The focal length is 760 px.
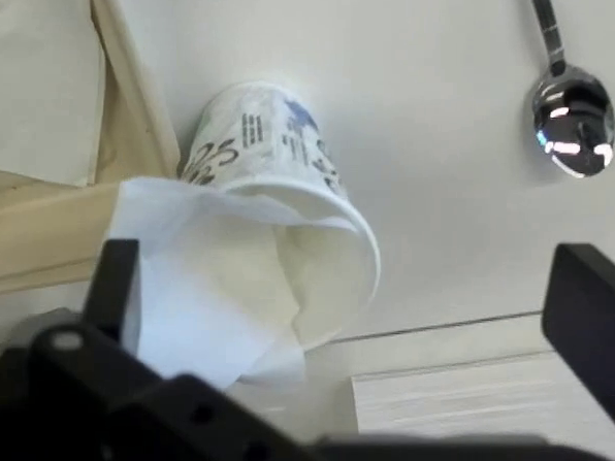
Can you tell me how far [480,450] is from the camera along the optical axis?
101 millimetres

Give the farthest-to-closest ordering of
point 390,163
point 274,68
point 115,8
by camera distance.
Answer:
point 390,163, point 274,68, point 115,8

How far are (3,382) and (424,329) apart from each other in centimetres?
37.9

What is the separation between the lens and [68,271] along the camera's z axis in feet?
1.23

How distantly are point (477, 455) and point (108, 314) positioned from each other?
2.40 inches

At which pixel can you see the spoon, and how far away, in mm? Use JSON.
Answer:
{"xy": [572, 113], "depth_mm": 370}

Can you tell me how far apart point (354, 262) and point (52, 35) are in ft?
0.59

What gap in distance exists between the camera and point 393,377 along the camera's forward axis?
48.0 centimetres

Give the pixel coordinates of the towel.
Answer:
[209,271]

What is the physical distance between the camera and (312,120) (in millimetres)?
373

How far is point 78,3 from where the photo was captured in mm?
330

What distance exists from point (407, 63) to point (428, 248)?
0.11m

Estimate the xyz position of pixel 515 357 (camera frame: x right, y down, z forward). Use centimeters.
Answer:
(12.1, 7.5, 47.6)

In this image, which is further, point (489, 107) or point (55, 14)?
point (489, 107)

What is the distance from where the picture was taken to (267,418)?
506mm

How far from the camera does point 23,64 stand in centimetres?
34.7

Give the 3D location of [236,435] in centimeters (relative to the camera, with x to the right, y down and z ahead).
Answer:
(-0.8, 2.4, 8.8)

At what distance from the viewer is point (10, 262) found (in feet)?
1.26

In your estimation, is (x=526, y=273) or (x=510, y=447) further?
(x=526, y=273)
